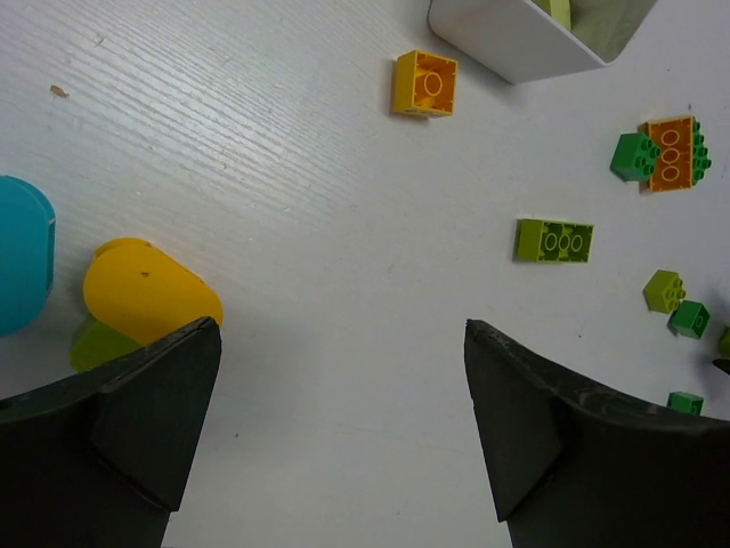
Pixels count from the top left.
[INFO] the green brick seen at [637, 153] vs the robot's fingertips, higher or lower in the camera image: Higher.
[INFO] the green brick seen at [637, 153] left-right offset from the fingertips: Right by 24.4 centimeters.
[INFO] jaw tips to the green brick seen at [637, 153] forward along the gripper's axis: 24.3 centimeters.
